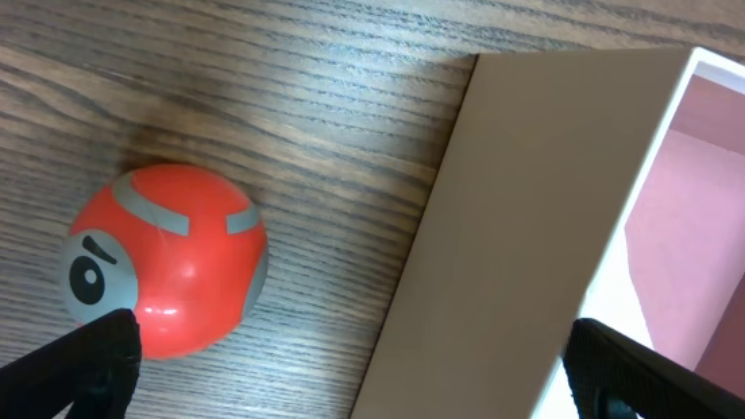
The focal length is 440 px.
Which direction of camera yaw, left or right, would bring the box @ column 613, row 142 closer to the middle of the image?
right
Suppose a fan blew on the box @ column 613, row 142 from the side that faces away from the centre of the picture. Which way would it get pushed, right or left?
left
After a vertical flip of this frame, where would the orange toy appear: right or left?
left
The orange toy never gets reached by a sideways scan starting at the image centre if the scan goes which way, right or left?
right
